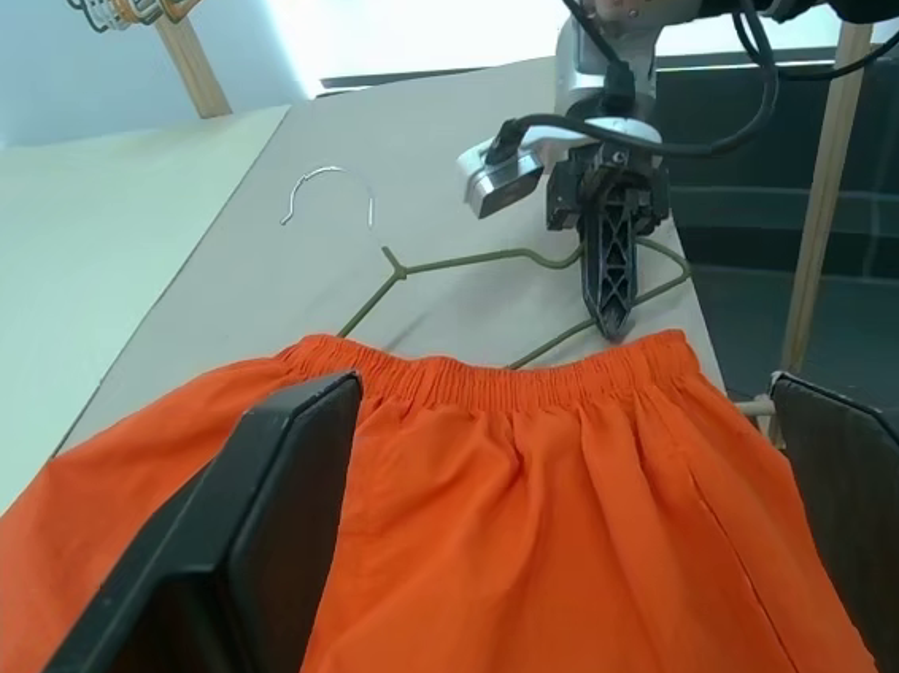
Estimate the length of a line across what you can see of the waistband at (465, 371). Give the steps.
Physical size ≈ 21.4 cm
Edges: (294, 374), (698, 369)
Size in the image = √((698 − 294)² + (374 − 369)²) = 404 px
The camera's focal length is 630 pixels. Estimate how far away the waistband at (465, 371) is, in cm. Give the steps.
Depth = focal length × physical size ÷ size in the image = 630 × 21.4 ÷ 404 = 33.4 cm
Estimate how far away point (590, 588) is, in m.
0.240
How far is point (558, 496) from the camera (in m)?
0.269
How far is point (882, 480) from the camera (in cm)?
7.5
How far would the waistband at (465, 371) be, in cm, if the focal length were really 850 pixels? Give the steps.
Depth = focal length × physical size ÷ size in the image = 850 × 21.4 ÷ 404 = 45.0 cm
